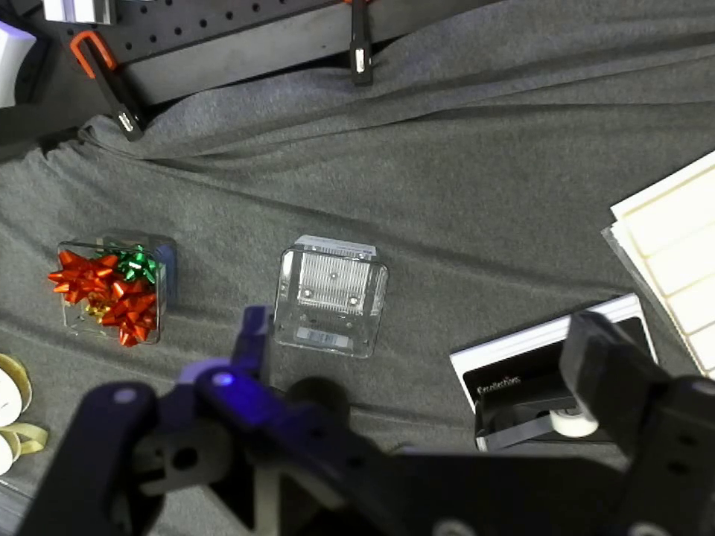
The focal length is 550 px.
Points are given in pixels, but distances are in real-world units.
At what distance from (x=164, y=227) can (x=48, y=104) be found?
0.546ft

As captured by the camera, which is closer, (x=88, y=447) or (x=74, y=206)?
(x=88, y=447)

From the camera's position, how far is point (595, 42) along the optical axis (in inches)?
19.03

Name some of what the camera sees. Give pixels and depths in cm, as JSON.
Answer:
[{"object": "grey-cloth-covered bench", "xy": [478, 187], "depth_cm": 54.8}]

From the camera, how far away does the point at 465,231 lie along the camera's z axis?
1.852 feet

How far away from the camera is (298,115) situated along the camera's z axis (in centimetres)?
50.7

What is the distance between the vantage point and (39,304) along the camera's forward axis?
61.5cm

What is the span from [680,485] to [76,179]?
23.74 inches

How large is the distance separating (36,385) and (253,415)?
0.685 meters

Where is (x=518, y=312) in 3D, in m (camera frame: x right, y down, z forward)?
(0.170, 0.047, 0.595)

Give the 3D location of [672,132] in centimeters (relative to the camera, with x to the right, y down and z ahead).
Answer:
(28.9, -12.6, 52.6)

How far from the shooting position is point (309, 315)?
60.5 cm

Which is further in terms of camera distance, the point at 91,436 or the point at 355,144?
the point at 355,144

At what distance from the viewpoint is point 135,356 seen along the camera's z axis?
0.635 meters

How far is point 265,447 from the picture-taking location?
9.1 centimetres

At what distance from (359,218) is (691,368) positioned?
0.396 metres

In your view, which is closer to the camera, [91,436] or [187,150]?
[91,436]

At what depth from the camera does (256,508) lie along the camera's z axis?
0.099 metres
